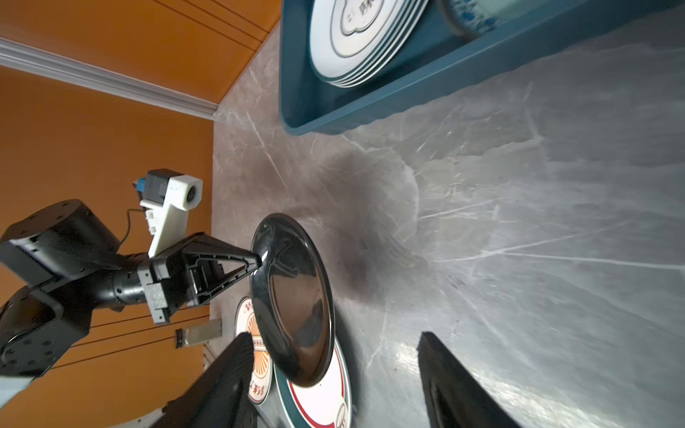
Which direction, right or left, would a robot push the plastic bin at <436, 64> to get it to the black plate at <291, 287>?
left
When the black plate at <291, 287> is moved over to the plastic bin at <436, 64>, does it end up farther from the camera or closer to it?
closer
In this photo, with respect to the round white teal-rimmed plate at <317, 406>, does the plastic bin at <436, 64> appear left or right?
right
Relative to where the round white teal-rimmed plate at <317, 406> is, is the plastic bin at <436, 64> farther from the lens or closer to it?
closer
Vertical direction only, in the image: which way is the black plate at <291, 287> from the round white teal-rimmed plate at <317, 406>, up or down?
up
